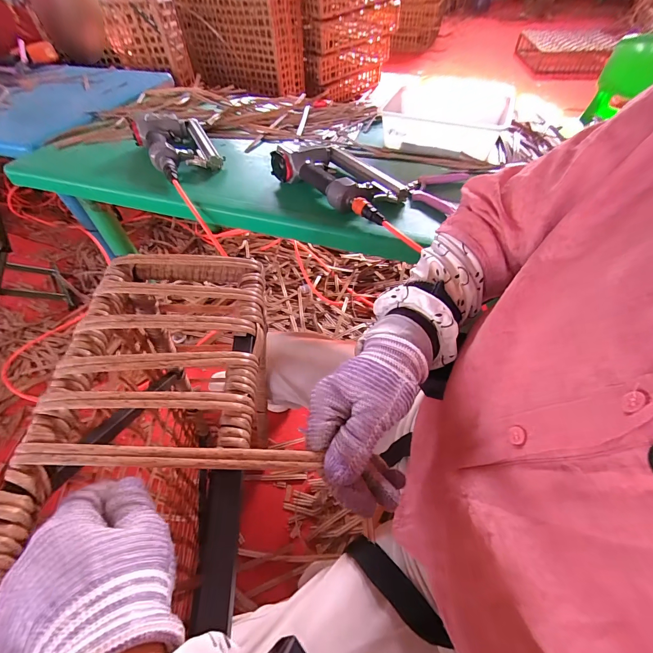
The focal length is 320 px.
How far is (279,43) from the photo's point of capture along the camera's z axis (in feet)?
5.281

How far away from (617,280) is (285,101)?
40.94 inches

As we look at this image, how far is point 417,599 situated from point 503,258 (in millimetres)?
336

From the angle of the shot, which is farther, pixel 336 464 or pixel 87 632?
pixel 336 464

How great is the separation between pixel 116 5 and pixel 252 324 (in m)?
2.164

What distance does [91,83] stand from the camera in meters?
1.109

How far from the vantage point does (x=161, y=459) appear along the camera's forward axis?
19.1 centimetres

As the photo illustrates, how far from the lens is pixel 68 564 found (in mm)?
140

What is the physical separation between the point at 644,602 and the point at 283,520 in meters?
0.726

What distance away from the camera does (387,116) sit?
68.9 centimetres

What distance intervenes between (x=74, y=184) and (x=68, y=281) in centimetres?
69.0

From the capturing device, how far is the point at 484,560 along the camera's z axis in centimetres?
17.2

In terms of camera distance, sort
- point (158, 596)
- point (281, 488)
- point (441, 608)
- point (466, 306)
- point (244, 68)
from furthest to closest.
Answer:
point (244, 68) > point (281, 488) > point (466, 306) > point (441, 608) > point (158, 596)

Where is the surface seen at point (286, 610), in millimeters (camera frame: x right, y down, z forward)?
(-45, 317, 359)

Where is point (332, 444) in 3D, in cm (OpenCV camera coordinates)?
(0.3, 7.3, 20.0)

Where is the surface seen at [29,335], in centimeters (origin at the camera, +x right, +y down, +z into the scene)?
(-100.1, 3.1, 108.1)

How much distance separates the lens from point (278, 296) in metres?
1.131

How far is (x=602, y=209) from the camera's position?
0.656 feet

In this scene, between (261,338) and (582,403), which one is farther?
(261,338)

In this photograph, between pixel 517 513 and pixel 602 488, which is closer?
pixel 602 488

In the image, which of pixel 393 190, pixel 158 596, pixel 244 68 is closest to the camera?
pixel 158 596

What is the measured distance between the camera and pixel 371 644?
0.306m

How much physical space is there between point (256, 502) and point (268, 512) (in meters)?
0.037
